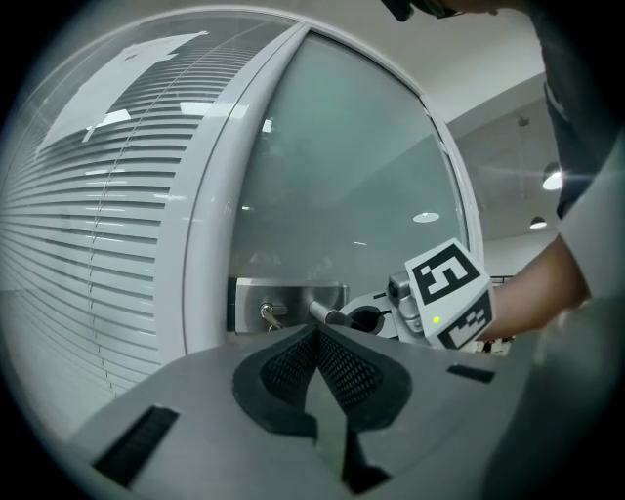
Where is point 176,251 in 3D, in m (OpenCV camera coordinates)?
(-0.126, 0.001, 0.106)

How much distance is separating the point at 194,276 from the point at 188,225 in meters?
0.049

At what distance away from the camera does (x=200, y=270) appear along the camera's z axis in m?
0.117

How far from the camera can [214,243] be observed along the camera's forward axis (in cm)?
12.9

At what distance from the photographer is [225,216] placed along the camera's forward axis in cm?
14.0

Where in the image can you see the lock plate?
(283, 295)

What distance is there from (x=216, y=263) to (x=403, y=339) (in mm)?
224

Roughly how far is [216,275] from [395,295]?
21.8 cm

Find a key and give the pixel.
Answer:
(269,313)

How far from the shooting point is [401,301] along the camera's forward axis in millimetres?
171

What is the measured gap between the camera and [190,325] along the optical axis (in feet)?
0.342

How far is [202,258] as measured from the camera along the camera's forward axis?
0.391 ft

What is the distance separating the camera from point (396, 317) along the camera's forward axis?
168 millimetres

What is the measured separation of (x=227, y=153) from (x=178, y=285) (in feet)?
0.481

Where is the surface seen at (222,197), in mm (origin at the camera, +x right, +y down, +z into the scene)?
(-96, -55, 135)

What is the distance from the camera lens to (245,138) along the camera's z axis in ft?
0.501
